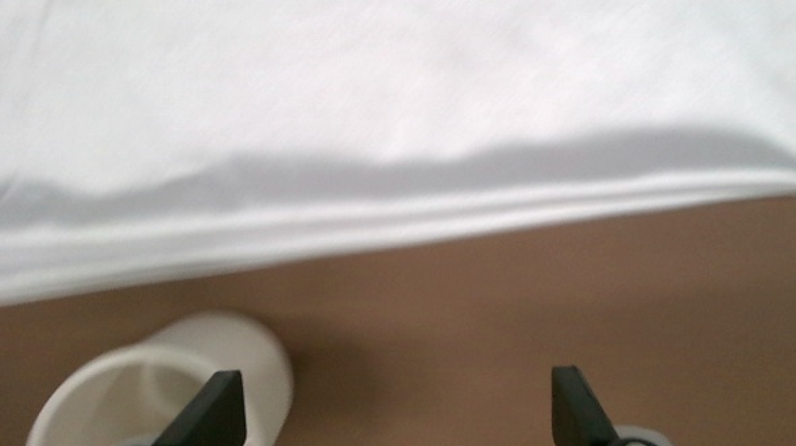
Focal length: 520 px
Tell me the distance from the viewpoint to the cup at (122, 399). Measure in mm. A rough figure will do.
Answer:
271 mm
What left-right and up-down translation of the end effector aligns it with the cup at (122, 399), leaving depth alone in mm? A rough figure will do.
Answer:
Left by 152 mm / down by 65 mm
